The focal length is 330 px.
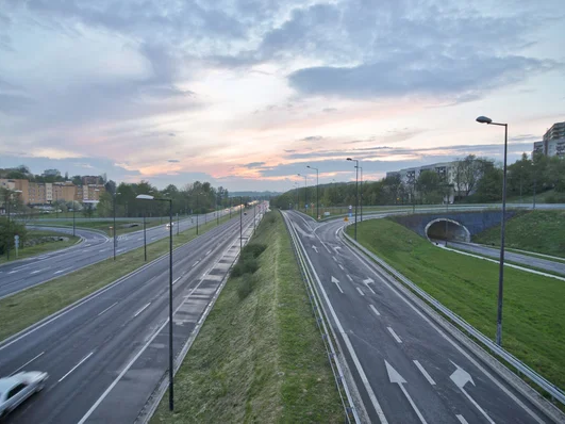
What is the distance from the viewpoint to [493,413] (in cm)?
1109

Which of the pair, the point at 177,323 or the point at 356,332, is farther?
the point at 177,323

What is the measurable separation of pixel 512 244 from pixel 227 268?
52953 millimetres

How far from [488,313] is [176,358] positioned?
23365mm

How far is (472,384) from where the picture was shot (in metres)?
12.8

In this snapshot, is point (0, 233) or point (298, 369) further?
point (0, 233)

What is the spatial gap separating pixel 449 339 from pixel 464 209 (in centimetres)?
7260

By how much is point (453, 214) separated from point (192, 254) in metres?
56.1

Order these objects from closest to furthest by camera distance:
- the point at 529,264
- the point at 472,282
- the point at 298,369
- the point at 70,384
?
the point at 298,369 → the point at 70,384 → the point at 472,282 → the point at 529,264

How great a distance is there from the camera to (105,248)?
5662cm

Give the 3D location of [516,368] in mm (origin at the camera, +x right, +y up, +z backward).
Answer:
(9591, -6407, -13439)

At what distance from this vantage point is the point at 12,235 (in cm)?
5188

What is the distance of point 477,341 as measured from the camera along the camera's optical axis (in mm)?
15931

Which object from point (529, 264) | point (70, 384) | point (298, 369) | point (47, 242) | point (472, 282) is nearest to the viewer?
point (298, 369)

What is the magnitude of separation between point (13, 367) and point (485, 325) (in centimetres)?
2776

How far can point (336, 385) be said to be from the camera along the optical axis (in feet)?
41.6

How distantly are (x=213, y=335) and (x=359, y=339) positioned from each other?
11.2 m

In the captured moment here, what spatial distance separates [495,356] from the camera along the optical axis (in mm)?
14603

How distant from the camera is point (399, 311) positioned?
804 inches

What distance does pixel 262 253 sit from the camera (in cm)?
4492

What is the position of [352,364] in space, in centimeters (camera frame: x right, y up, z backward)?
(304, -663, -1419)

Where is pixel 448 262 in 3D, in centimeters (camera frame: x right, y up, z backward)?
(2282, -701, -4510)
